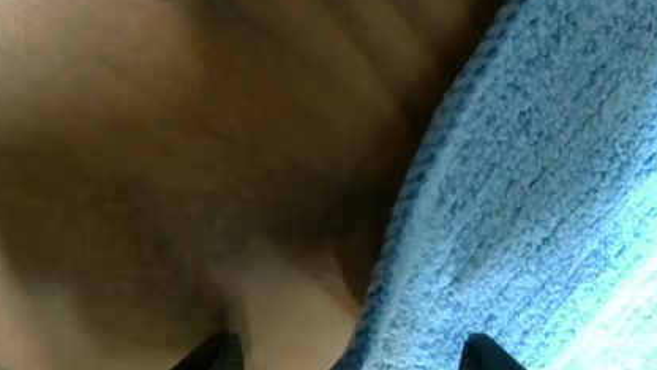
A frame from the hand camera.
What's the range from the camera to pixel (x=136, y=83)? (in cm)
6.9 cm.
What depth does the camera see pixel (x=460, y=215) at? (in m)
0.097 m.
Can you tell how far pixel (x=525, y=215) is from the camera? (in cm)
10.4 cm.
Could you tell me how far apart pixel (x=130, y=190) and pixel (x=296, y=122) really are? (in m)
0.027 m.
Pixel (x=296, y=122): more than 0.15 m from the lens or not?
No.
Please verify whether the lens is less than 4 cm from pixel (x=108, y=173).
No.
